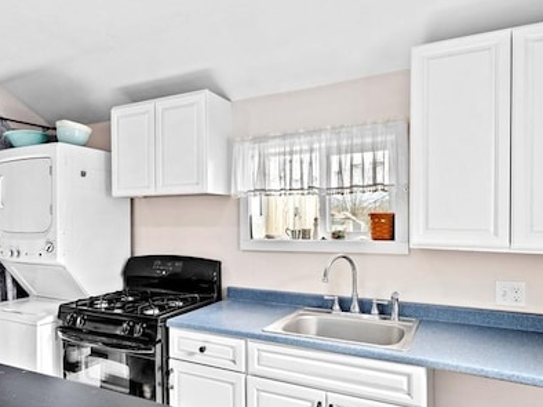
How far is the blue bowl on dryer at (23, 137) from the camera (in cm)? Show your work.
Edges: (4, 139), (47, 134)
Actual span ≈ 29.9 cm
Span in pixels = sqrt((47 - 4)^2 + (139 - 134)^2) = 43 px
Focal length ≈ 430 px
Distance = focal length * actual span / span in pixels = 430 * 29.9 / 43 = 299.0 cm
